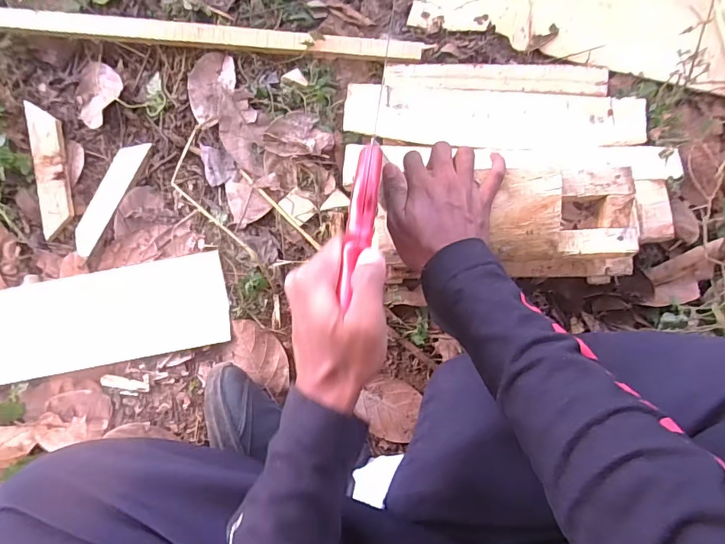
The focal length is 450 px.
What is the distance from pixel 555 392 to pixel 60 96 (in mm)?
634

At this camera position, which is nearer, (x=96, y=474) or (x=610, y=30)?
(x=96, y=474)

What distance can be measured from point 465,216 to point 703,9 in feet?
1.221

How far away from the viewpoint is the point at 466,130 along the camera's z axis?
522mm

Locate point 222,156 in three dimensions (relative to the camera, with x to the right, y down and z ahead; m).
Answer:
(-0.169, -0.140, 0.543)

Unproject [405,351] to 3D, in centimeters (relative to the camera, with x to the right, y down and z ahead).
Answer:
(5.1, 9.6, 53.9)

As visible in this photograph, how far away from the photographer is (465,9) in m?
0.556

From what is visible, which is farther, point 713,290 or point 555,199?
point 713,290

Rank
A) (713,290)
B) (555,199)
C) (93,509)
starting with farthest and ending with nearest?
(713,290), (555,199), (93,509)

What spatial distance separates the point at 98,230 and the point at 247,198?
0.184m

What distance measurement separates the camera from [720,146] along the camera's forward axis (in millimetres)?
521

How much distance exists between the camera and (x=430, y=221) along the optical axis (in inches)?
15.23

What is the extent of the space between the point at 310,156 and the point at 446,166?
0.175 meters

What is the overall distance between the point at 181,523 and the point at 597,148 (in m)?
0.559

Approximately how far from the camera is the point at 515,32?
0.549 metres

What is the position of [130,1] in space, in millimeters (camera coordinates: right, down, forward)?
(-284, -330, 548)

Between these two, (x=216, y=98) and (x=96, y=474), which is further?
(x=216, y=98)

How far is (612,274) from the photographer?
20.11 inches

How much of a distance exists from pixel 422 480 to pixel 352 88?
1.430 feet

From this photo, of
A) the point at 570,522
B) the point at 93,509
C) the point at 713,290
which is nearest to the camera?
the point at 570,522

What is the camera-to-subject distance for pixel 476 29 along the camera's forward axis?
55.2 centimetres

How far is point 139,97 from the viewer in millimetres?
546

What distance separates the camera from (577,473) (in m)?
0.263
